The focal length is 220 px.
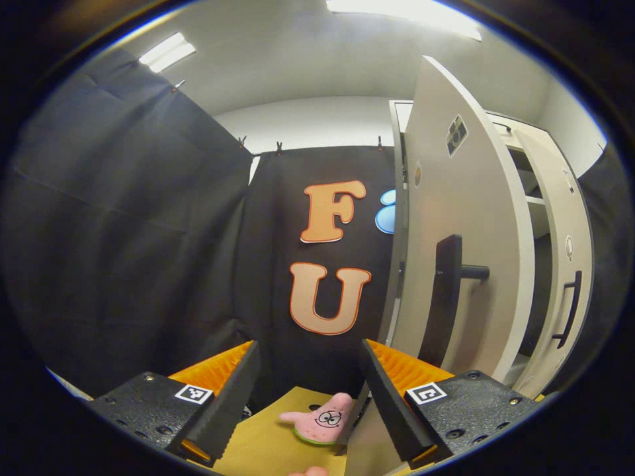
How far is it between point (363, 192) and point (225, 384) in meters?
0.872

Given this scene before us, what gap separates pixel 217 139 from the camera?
30.73 inches

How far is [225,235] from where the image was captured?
845 mm

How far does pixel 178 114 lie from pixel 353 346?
3.964 feet

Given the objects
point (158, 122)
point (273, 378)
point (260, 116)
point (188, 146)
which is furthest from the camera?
point (260, 116)

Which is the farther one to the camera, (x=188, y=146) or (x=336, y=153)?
(x=336, y=153)

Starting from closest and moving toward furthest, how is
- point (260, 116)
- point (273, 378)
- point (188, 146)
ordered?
point (188, 146) < point (273, 378) < point (260, 116)

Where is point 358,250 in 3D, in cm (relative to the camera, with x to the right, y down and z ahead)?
(15.9, 5.3, 79.9)

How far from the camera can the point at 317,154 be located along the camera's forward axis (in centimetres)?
96.9

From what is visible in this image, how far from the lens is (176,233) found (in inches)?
23.64

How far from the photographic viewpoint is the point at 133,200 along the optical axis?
432 mm

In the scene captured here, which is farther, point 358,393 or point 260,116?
point 260,116

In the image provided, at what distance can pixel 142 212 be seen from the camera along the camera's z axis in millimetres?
466

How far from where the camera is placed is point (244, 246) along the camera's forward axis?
88.0 centimetres

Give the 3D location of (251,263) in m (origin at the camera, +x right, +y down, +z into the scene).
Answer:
(-0.279, 0.121, 0.852)

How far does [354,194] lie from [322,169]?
21.0 cm

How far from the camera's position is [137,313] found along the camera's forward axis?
0.415m

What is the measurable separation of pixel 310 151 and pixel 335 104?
85.4 centimetres

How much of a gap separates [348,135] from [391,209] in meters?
0.767

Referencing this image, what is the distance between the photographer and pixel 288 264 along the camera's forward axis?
837 mm

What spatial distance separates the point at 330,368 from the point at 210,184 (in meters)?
0.978

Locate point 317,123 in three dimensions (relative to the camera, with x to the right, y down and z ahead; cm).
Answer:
(0.4, -95.0, 133.4)

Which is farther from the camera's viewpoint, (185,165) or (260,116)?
(260,116)
